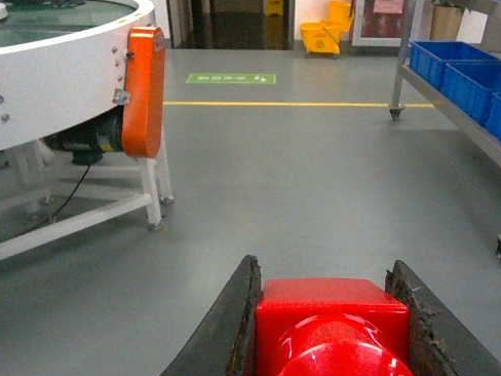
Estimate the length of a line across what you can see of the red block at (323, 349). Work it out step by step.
Actual size: about 3.1 cm
Edge pixels: (257, 349), (408, 349)
Size in pixels = 408 - 257 = 151 px
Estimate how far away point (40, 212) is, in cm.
181.6
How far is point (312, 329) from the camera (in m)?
0.08
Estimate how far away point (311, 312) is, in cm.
8.2
